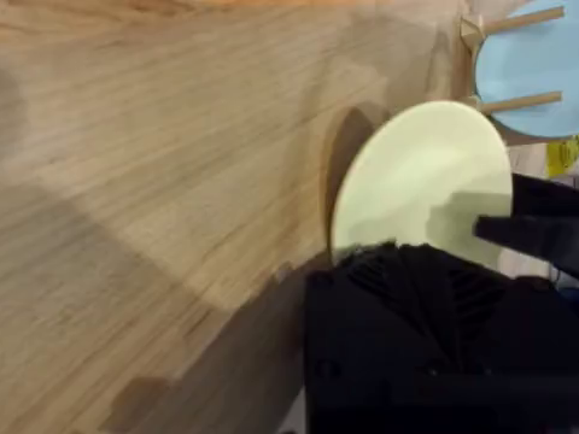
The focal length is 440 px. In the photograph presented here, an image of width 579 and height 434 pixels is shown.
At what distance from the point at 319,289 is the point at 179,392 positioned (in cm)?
5.8

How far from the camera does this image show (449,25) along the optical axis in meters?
0.333

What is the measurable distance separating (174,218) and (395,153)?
107 mm

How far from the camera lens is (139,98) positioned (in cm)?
11.3

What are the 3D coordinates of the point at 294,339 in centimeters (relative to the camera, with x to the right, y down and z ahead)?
(0.2, 4.7, 16.8)

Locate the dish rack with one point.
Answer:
(512, 21)

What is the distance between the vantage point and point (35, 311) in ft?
0.302

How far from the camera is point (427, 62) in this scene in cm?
29.2

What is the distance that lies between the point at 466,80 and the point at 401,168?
0.744 feet

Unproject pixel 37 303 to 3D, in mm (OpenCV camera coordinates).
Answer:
(-53, 18, 92)

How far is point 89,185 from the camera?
102mm

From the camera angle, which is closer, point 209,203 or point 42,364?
point 42,364

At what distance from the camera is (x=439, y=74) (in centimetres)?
31.4

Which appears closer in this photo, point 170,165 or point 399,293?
point 170,165

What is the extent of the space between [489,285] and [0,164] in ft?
0.510

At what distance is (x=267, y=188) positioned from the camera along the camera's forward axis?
154mm

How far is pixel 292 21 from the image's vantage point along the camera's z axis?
16.7 cm

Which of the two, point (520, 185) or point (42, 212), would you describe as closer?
point (42, 212)
